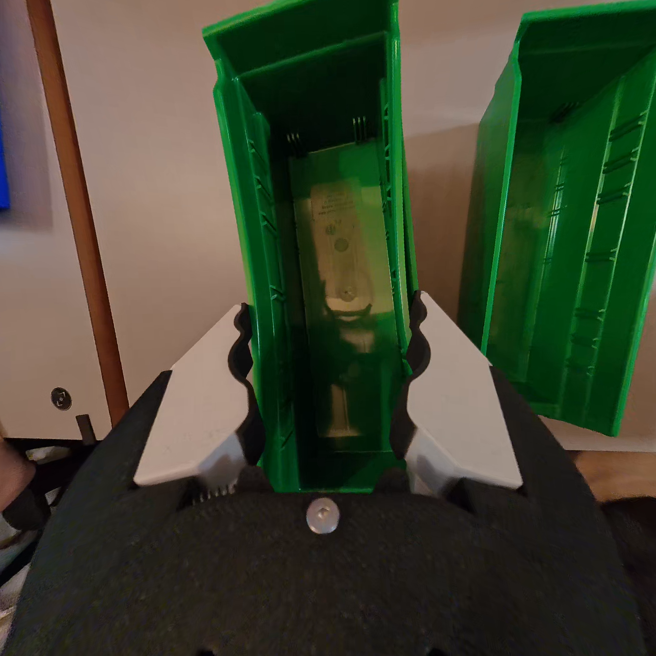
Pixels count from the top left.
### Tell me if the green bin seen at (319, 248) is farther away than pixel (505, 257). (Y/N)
N.

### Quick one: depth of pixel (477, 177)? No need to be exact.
Close to 26 centimetres.

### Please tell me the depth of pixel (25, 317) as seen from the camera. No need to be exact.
Maybe 38 centimetres.

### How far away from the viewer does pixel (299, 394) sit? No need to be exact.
Looks like 20 centimetres.

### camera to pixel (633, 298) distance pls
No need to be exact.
Estimated at 20 centimetres.

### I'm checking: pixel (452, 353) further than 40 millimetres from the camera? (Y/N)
Y.

